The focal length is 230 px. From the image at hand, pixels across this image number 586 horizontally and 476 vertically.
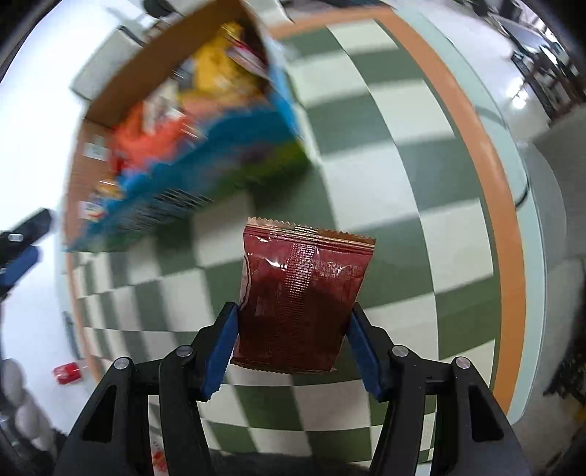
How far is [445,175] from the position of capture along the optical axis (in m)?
0.172

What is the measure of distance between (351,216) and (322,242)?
0.357 ft

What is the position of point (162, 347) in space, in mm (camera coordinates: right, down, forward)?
(-187, 143, 266)

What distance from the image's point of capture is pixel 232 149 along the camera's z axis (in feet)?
0.495

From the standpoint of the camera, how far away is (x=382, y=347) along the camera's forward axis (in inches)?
2.99

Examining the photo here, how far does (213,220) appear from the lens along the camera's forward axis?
24.1 centimetres

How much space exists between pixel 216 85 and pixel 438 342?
1.140 feet

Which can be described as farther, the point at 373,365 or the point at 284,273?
the point at 284,273

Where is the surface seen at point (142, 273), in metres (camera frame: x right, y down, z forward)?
(-0.217, 0.036, 0.277)

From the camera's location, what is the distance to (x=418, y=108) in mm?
178

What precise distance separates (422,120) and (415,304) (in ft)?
0.604

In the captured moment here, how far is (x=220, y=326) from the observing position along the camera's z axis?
9.1 cm

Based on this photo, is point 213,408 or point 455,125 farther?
point 213,408

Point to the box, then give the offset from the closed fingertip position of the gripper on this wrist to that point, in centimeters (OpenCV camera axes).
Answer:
(183, 120), offset (-10.8, -16.2, 4.9)

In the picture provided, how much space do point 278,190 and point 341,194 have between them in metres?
0.062

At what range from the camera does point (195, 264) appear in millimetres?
247

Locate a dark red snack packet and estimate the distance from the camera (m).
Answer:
(299, 292), 0.104 m

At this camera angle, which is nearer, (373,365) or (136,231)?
(373,365)

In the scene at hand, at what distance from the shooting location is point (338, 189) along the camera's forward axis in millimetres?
203
